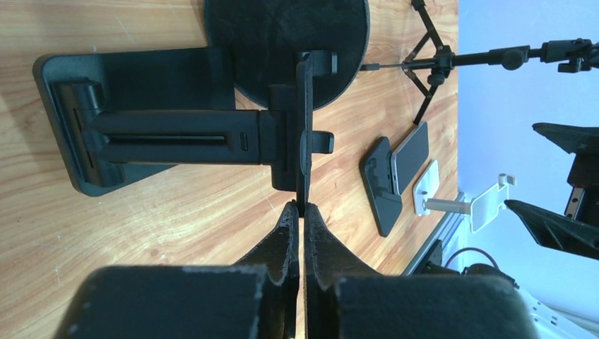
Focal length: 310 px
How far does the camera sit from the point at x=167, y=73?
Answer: 0.185m.
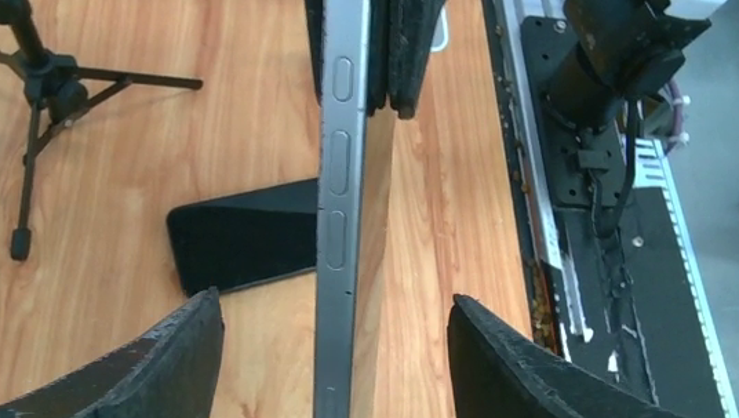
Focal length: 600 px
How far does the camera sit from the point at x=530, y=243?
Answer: 0.485m.
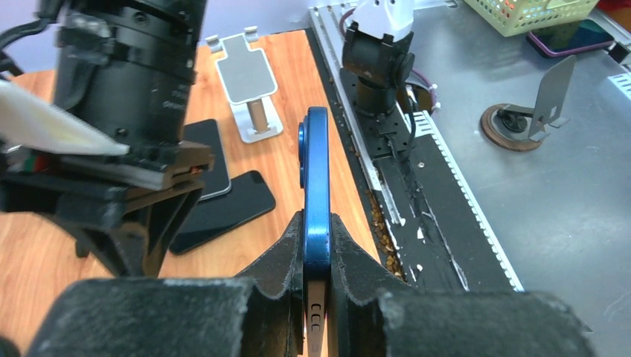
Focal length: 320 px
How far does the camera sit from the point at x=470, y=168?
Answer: 0.464m.
